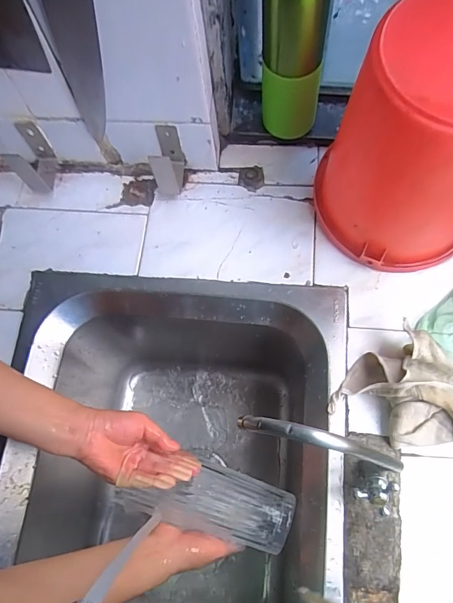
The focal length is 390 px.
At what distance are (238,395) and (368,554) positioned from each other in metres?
0.340

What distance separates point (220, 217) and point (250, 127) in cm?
13.8

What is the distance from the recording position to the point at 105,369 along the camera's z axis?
23.13 inches

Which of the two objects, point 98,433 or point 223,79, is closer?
point 98,433

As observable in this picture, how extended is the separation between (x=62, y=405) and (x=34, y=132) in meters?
0.358

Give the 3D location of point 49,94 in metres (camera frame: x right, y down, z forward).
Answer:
(-0.194, -0.223, 0.515)

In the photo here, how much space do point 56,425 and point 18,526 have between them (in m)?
0.145

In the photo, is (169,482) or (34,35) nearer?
(169,482)

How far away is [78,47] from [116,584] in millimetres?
538

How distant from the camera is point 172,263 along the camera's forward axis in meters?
0.527

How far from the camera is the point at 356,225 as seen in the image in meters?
0.475

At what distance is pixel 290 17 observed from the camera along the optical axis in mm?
475

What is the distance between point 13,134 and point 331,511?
0.601 meters

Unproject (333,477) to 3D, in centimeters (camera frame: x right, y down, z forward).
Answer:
(11.9, 19.4, 38.8)

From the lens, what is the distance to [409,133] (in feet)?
1.173

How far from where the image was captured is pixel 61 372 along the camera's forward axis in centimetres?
51.6

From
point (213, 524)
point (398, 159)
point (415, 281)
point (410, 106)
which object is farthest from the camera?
point (415, 281)

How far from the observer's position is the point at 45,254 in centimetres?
55.1

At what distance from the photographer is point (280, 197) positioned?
22.04 inches

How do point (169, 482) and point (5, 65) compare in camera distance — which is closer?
point (169, 482)

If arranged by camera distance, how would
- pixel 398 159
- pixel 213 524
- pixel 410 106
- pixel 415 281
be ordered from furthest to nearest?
1. pixel 415 281
2. pixel 213 524
3. pixel 398 159
4. pixel 410 106

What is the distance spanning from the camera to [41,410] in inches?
15.22

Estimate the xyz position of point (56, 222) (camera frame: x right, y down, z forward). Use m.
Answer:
(-0.222, -0.096, 0.577)
